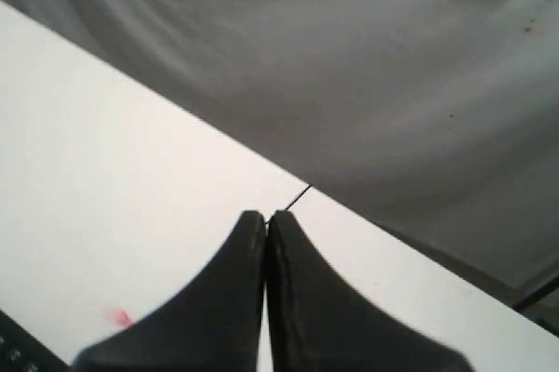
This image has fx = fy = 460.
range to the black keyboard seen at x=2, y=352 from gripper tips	37.5 cm
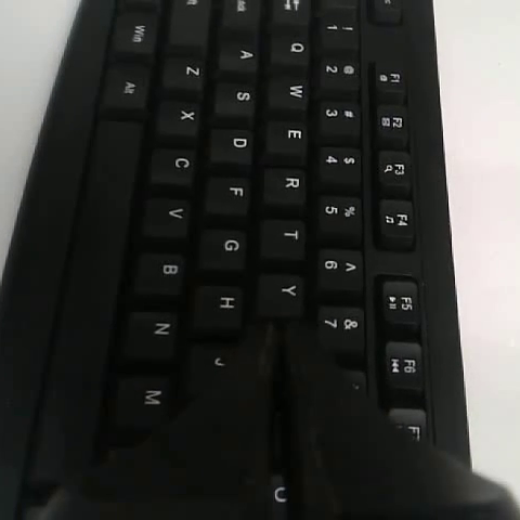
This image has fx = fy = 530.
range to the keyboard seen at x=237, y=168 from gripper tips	8.5 cm
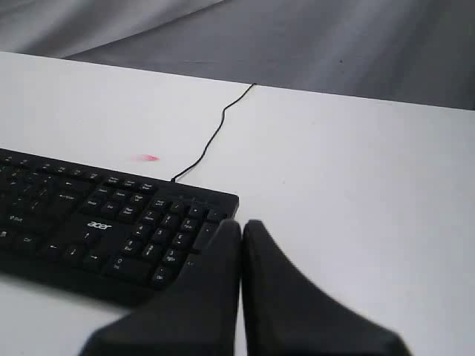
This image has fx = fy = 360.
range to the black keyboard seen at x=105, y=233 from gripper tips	23.9 cm
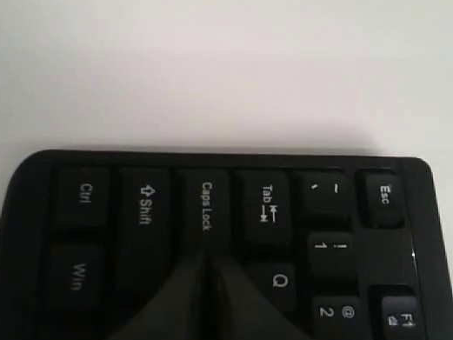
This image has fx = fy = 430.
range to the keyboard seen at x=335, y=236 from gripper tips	4.5 cm
